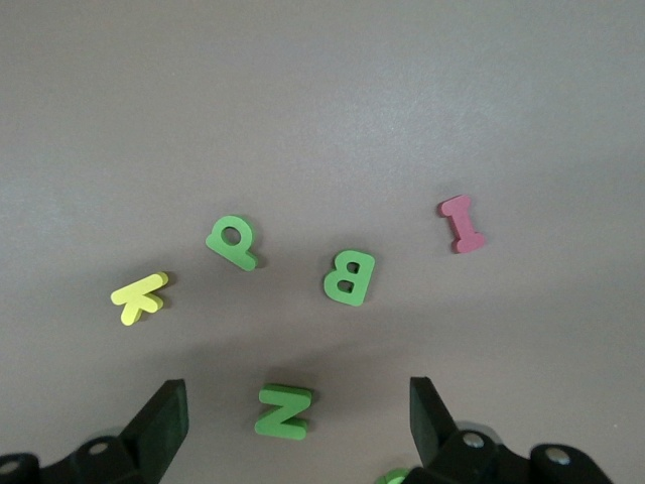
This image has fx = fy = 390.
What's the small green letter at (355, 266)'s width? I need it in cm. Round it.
It's about 2 cm across.

